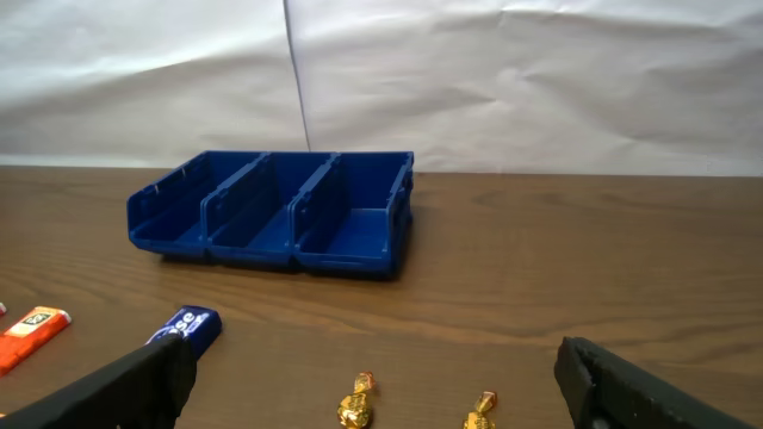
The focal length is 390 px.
Check the distance from my fingertips to the orange box at (x=45, y=319). Answer in centimeters. Tell me briefly.
40.4 cm away.

From the wrist camera view, is the blue tray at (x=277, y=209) on the gripper's left side? Write 1 for yes and 0 for no.
1

Is the gripper going to be short of the blue tray even after moving 30 cm in the direction it points? Write 1 for yes and 0 for no.
1

